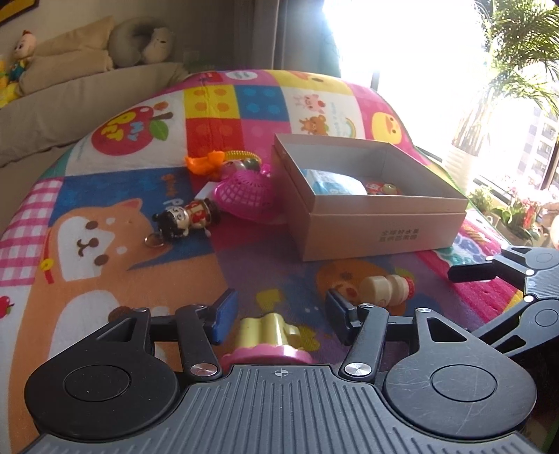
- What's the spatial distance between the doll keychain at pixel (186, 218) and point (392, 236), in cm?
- About 20.3 cm.
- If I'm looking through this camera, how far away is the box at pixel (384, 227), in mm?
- About 232 mm.
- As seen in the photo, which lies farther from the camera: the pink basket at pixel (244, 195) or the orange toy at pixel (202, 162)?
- The orange toy.
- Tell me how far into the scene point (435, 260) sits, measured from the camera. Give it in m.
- About 0.256 m.
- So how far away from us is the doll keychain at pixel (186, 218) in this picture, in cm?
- About 24.6 cm.
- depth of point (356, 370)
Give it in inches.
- About 2.4 in.
